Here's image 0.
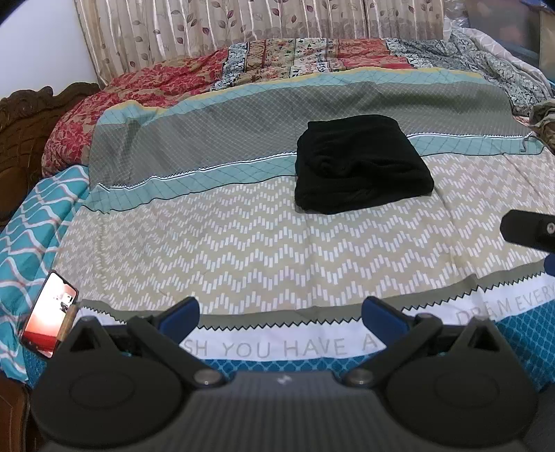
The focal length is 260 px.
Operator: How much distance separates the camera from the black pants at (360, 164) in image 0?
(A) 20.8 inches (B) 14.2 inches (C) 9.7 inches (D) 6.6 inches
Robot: B
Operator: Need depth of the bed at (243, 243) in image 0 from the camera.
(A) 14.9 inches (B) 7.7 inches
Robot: A
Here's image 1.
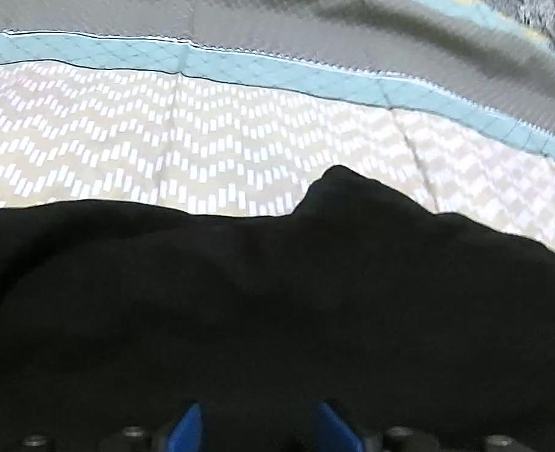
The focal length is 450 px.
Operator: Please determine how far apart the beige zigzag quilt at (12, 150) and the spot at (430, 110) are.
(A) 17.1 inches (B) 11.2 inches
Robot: A
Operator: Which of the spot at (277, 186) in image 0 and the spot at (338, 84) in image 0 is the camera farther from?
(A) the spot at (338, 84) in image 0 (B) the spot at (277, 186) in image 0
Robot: A
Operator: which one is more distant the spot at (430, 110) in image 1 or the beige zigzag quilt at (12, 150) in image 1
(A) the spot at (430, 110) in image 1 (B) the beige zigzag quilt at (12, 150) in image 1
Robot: A
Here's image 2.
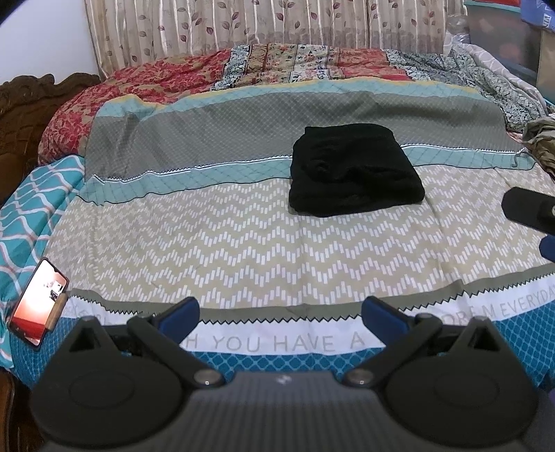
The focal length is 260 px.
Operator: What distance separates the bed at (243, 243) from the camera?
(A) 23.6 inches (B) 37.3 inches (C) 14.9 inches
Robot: C
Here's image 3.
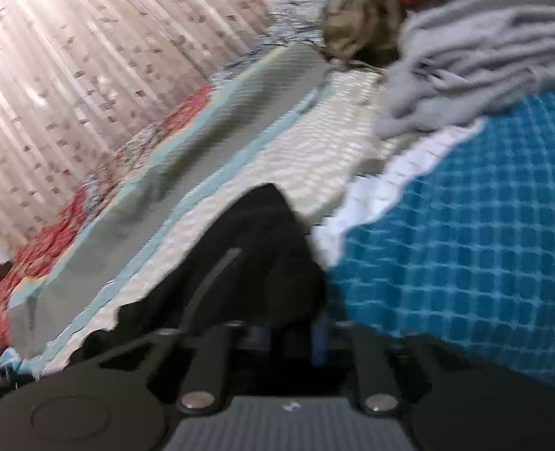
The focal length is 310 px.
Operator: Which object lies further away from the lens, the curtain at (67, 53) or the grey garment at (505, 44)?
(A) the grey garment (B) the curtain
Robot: B
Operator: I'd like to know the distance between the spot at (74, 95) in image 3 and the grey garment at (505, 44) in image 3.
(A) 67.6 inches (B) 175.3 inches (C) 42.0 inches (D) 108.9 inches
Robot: A
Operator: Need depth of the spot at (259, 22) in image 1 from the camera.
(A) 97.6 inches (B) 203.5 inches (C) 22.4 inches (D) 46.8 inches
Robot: C
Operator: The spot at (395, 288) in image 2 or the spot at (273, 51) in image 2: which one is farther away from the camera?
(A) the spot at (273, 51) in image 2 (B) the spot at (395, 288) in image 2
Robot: A
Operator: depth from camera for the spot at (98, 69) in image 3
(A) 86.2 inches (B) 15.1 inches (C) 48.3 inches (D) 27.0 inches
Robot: C
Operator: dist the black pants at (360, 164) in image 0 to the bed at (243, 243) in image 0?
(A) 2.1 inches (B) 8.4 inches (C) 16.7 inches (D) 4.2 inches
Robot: B
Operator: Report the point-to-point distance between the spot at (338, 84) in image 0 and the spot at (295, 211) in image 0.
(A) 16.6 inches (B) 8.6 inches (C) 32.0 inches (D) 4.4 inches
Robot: A
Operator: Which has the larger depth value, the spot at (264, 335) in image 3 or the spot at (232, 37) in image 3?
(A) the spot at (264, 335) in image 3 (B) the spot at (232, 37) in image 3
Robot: B
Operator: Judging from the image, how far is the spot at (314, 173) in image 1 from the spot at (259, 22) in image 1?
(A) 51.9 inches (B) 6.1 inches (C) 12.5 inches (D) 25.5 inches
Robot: C
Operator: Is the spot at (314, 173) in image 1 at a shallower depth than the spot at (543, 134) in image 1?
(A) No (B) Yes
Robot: B
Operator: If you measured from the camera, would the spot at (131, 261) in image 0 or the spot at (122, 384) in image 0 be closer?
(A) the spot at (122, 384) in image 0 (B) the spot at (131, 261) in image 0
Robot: A
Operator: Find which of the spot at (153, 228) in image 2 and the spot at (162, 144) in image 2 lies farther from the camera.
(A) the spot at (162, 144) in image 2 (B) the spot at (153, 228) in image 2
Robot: A
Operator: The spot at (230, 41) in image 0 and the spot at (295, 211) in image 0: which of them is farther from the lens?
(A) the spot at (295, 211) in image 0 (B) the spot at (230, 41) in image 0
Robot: B
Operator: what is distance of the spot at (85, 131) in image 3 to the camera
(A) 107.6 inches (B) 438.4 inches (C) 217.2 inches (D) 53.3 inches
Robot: D
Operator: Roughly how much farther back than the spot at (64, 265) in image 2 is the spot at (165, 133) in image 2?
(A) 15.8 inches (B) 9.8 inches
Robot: B
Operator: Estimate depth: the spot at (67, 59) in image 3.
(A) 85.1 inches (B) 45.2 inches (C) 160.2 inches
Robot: B
